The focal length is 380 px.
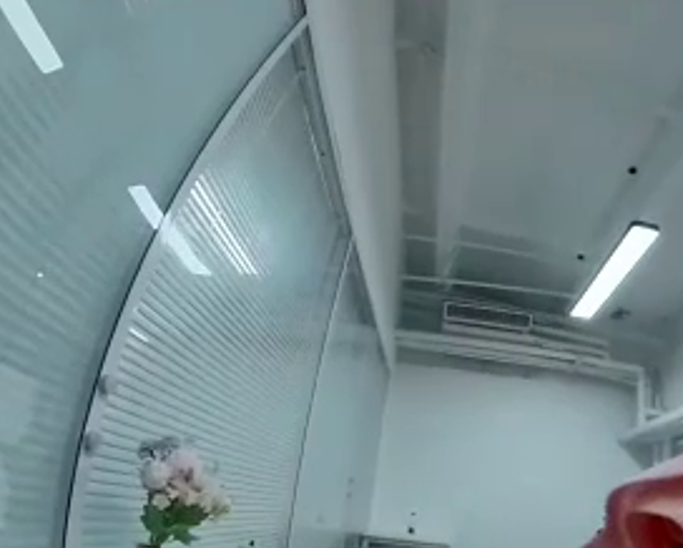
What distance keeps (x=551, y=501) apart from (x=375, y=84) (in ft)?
12.141

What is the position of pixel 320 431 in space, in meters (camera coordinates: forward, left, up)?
(1.745, 0.130, -0.730)

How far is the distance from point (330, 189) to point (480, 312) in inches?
93.29

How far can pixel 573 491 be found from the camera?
2.787m

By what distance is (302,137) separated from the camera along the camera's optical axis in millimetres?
1443

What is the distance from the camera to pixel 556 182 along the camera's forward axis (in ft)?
8.572

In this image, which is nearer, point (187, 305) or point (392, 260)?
point (187, 305)

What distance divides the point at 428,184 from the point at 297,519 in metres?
2.607

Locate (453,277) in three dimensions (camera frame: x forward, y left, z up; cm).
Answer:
(380.0, -110.3, -0.6)

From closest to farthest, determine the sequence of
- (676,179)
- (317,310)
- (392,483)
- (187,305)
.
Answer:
(187,305)
(317,310)
(676,179)
(392,483)

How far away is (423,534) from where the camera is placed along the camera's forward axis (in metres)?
2.836

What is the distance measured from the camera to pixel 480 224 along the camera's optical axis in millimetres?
3204

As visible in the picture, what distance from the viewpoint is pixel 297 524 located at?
1425 millimetres

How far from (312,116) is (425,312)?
2.894m

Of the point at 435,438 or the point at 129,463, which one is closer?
the point at 129,463

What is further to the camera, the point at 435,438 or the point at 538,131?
the point at 435,438

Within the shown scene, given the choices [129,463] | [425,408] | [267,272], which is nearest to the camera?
[129,463]

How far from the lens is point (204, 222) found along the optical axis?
37.34 inches

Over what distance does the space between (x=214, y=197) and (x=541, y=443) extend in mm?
3630

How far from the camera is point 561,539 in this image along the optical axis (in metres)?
2.542

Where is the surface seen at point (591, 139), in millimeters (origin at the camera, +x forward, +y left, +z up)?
(2253, -1557, 1015)

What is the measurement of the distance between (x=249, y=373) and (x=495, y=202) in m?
2.506

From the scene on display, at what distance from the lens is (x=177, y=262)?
2.804 ft
